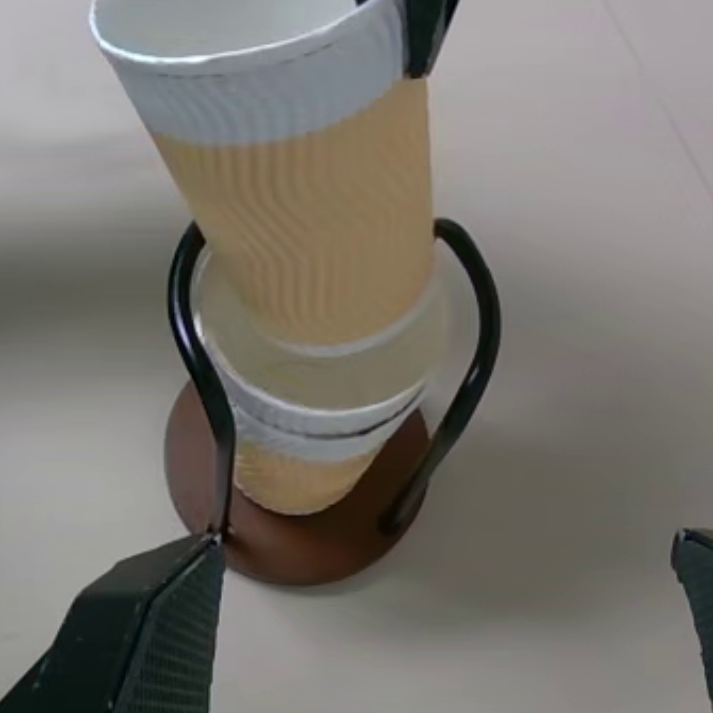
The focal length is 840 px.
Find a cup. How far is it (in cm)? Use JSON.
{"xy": [284, 115], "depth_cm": 14.5}
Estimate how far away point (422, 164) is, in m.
0.177
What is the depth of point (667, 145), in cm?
41.8
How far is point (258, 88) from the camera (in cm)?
14.0
